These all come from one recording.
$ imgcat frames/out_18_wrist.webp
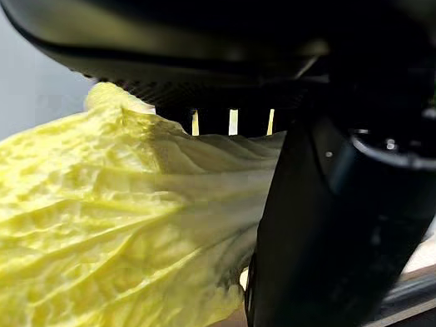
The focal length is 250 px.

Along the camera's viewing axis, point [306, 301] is 0.064 metres out.
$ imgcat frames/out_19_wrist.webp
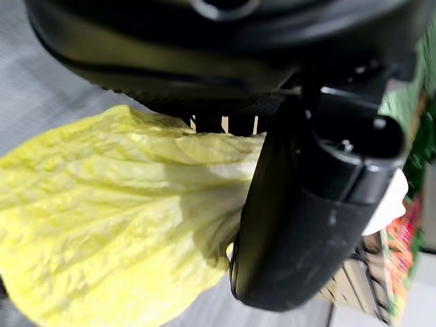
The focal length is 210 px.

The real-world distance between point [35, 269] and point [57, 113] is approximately 0.648 metres.
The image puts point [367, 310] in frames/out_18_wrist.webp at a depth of 0.064 metres.
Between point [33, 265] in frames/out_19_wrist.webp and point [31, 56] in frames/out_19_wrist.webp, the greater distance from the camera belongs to point [31, 56] in frames/out_19_wrist.webp.
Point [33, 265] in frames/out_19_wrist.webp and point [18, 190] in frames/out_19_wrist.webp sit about 0.049 metres from each other.
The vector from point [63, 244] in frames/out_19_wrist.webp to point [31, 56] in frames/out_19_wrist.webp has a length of 0.694 metres.
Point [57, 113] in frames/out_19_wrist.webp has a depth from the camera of 0.570 metres.
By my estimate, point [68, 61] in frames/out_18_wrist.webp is 0.067 metres from the camera.
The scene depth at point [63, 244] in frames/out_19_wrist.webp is 0.094 metres.
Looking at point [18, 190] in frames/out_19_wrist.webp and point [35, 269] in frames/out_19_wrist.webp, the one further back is point [18, 190] in frames/out_19_wrist.webp.
